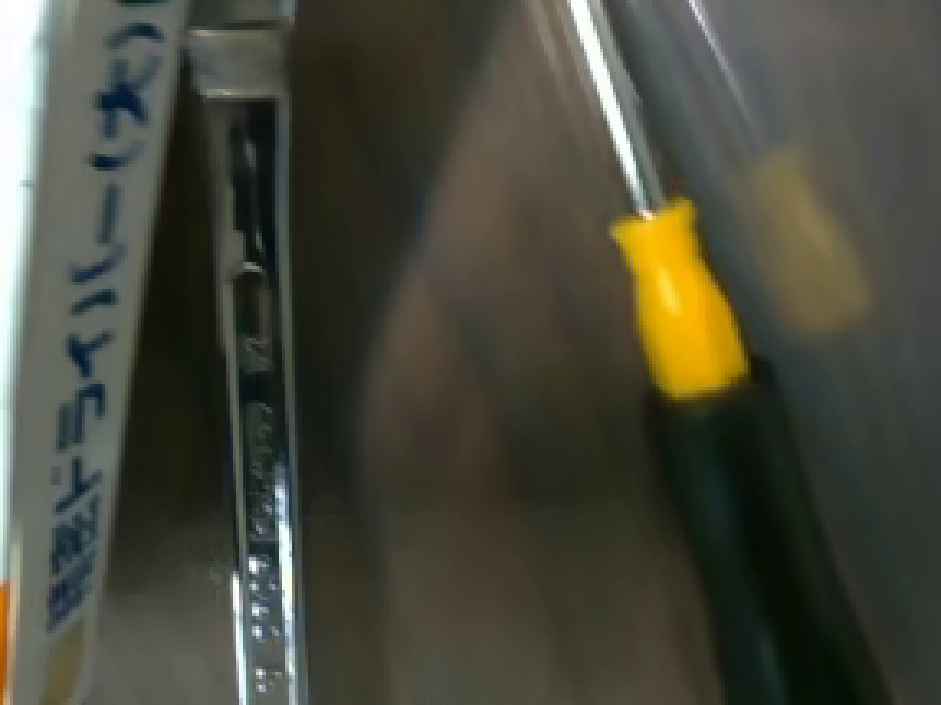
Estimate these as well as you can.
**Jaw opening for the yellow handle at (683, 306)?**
around 1.1 centimetres

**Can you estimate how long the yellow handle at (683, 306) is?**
around 2.3 centimetres

